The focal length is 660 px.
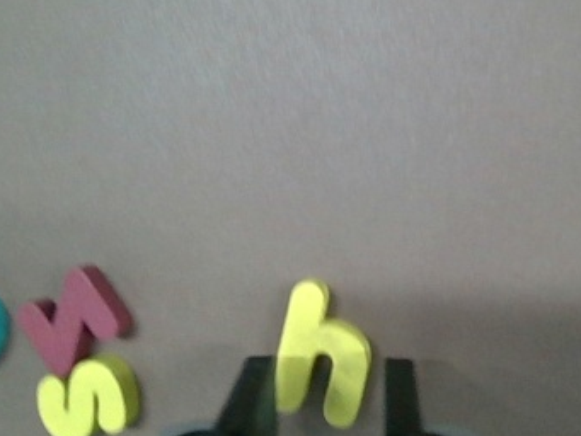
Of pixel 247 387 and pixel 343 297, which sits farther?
pixel 343 297

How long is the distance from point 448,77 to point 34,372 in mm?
141

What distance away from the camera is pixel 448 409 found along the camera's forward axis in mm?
171

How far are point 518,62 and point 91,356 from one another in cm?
14.0

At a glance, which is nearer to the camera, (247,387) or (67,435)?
(247,387)

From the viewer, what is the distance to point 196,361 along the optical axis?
0.19 metres

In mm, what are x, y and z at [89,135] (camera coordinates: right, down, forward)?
(-56, -24, 192)

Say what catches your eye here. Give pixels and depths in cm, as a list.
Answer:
- maroon letter [75,315]: 18.7 cm

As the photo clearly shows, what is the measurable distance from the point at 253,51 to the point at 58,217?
0.237 feet

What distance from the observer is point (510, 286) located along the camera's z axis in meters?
0.17

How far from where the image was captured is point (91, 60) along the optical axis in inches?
7.51

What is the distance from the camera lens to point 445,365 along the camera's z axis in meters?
0.17

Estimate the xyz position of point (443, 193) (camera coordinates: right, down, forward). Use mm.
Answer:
(40, -6, 168)

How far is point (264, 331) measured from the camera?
0.599ft

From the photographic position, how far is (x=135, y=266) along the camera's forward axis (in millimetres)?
191

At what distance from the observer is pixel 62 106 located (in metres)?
0.19

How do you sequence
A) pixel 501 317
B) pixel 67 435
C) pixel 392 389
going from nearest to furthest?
pixel 392 389 < pixel 501 317 < pixel 67 435

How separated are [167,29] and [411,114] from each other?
7.2 centimetres
